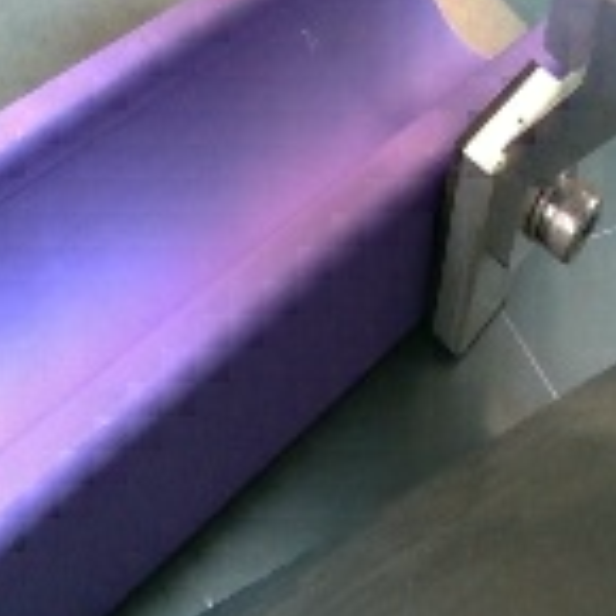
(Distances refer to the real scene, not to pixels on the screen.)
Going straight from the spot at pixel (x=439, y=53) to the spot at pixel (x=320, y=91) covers 32 millimetres.
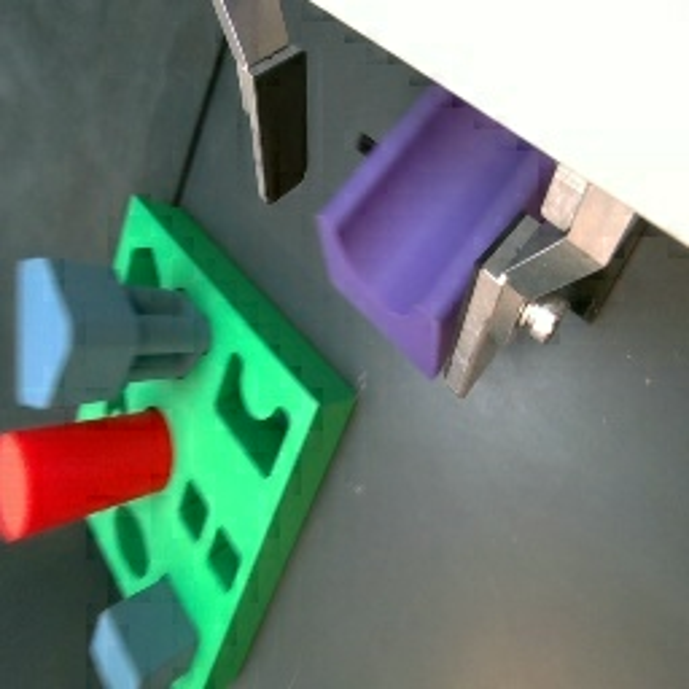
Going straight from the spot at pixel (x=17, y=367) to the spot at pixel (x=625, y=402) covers 510 millimetres.
